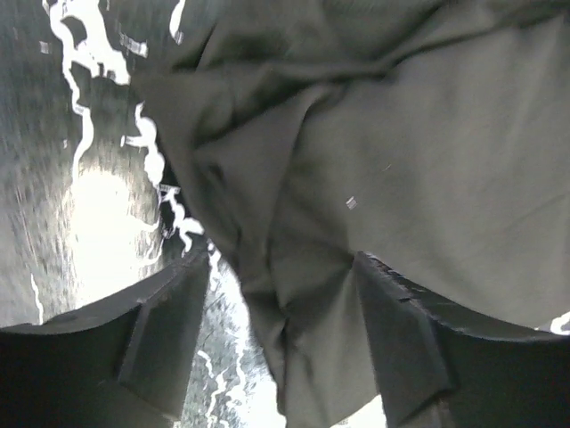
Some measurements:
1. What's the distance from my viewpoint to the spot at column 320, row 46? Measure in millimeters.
I'd say 171 millimeters.
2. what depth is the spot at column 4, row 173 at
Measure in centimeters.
14.9 centimeters from the camera.
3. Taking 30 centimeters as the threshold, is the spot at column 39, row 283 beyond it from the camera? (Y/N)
N
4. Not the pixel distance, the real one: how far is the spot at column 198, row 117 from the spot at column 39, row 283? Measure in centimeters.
10.9 centimeters
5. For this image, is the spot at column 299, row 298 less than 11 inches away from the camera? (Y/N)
Y
